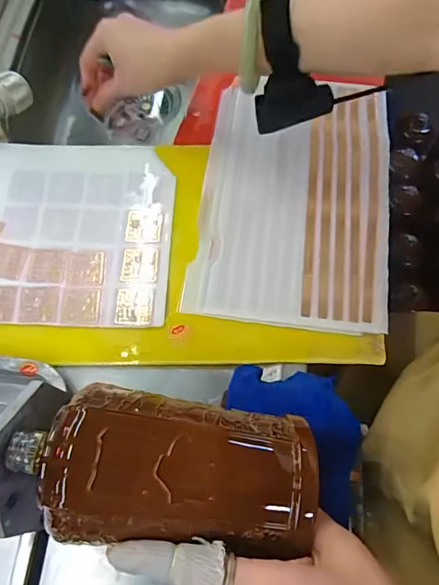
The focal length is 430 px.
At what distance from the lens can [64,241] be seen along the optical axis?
1.416 feet

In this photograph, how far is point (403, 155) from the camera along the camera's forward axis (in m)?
1.061

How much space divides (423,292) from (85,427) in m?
0.887

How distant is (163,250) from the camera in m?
0.428

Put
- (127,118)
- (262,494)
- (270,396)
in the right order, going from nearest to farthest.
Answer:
(262,494), (270,396), (127,118)

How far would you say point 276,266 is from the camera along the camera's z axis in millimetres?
429

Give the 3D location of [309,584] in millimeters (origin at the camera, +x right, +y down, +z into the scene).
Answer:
(47, 152, 215)

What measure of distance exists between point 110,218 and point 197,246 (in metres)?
0.095

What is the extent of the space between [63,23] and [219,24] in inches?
18.35

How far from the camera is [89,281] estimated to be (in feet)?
1.366

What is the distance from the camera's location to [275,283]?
1.388ft

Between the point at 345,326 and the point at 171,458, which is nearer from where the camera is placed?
the point at 171,458

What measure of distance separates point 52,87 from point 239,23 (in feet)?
1.777

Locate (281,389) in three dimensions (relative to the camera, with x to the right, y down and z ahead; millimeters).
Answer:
(50, 79, 341)

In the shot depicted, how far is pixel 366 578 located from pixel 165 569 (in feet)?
0.353

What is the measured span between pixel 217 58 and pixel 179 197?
131 mm

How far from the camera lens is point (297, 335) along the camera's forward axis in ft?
1.279

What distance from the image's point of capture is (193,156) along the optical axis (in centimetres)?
46.4

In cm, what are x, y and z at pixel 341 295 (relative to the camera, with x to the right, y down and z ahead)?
(11.6, 0.4, 40.5)

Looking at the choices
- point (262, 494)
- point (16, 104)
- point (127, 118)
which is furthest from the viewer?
point (127, 118)

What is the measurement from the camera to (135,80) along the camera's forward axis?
1.442 ft

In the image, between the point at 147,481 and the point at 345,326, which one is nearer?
the point at 147,481

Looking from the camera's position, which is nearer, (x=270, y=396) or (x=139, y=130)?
(x=270, y=396)
